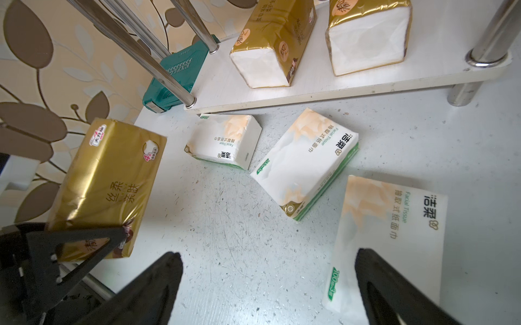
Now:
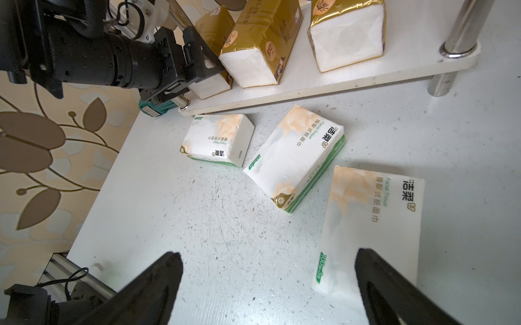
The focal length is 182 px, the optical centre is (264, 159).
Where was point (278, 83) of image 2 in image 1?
[289, 85]
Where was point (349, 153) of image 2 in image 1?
[362, 161]
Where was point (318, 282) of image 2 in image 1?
[330, 299]
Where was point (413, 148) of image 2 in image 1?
[430, 159]
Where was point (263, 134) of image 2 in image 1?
[271, 136]
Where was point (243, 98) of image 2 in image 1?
[252, 98]
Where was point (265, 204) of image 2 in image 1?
[272, 209]
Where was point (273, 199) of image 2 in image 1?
[282, 207]
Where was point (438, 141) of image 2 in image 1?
[458, 153]
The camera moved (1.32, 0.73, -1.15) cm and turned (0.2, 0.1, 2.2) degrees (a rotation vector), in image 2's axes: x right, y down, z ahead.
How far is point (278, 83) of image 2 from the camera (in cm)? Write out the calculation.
Match in image 1: (289, 85)
Lens distortion: small
With the camera's turn undone = (289, 85) rotated by (-0.2, -0.1, -2.2) degrees = (286, 85)
Disparity in x = 286 - 278 = 8 px, too small to triangulate
Estimated depth ≈ 31.2 cm
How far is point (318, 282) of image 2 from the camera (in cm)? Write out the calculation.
Match in image 1: (330, 299)
Lens distortion: small, but non-square pixels can throw off triangulation
Estimated depth ≈ 19.1 cm
